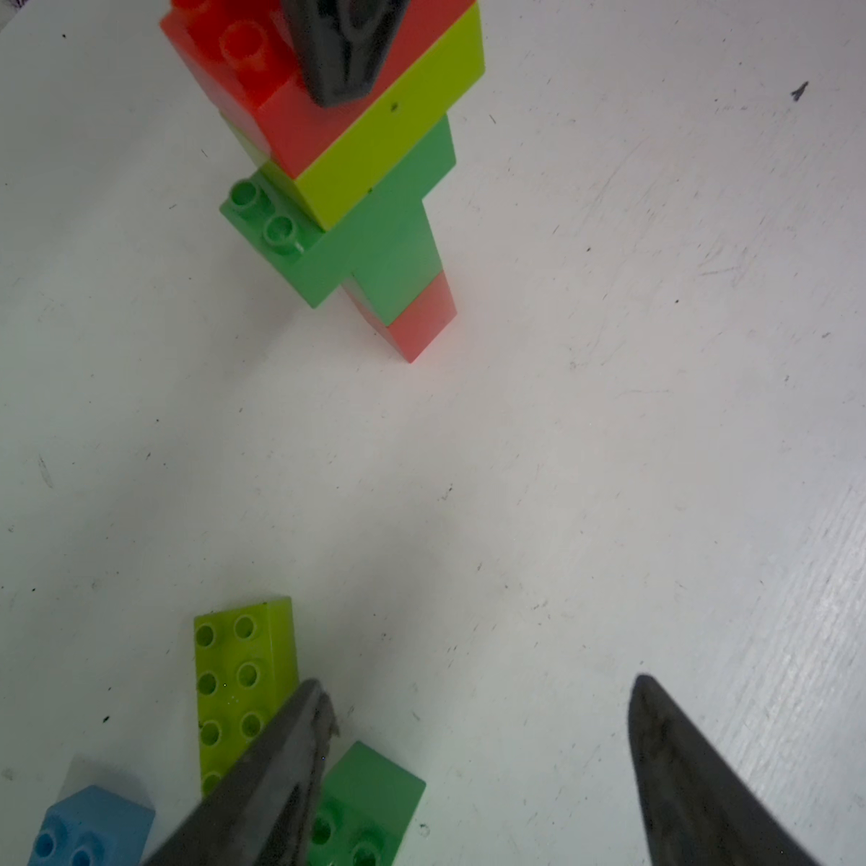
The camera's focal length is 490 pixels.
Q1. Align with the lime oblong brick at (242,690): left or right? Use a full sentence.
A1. To bring the tool in line with the lime oblong brick at (242,690), nudge it left.

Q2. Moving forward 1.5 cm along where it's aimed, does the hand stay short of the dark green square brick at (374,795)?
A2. yes

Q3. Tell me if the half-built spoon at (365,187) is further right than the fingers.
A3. no

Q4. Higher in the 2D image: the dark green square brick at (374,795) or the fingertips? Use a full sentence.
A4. The fingertips are higher in the 2D image.

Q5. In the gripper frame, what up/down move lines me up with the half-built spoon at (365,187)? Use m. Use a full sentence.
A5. The up/down offset of the half-built spoon at (365,187) from the tool axis, in the gripper's own frame, is 0.083 m up.

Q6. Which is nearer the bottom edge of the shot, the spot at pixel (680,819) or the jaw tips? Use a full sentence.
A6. The spot at pixel (680,819) is closer to the bottom edge than the jaw tips.

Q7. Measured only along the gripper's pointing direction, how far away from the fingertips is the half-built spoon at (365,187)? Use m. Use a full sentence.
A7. Only counting the approach direction, the half-built spoon at (365,187) is forward of the fingertip plane by 0.071 m.

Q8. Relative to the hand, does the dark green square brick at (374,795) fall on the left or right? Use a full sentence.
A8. The side of the gripper that the dark green square brick at (374,795) is on is the left.

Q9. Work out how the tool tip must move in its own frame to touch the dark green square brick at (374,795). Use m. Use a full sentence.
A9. Measured from the fingertips in gripper coordinates, the dark green square brick at (374,795) lies 0.037 m left, 0.092 m down and 0.032 m forward.

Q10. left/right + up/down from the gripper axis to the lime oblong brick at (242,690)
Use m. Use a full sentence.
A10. The sideways and vertical offset from the gripper's axis to the lime oblong brick at (242,690) is 0.090 m left and 0.078 m down.

